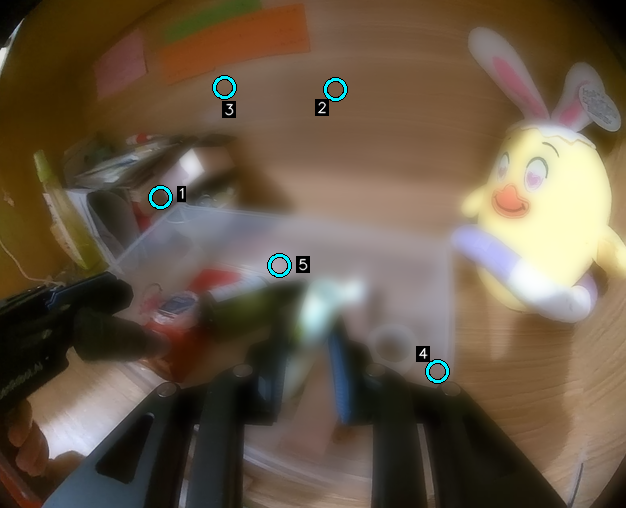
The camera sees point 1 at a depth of 0.275 meters.
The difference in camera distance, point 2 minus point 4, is 0.122 meters.
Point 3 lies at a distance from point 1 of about 0.162 meters.
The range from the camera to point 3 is 0.239 meters.
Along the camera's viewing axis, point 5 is 0.233 meters out.
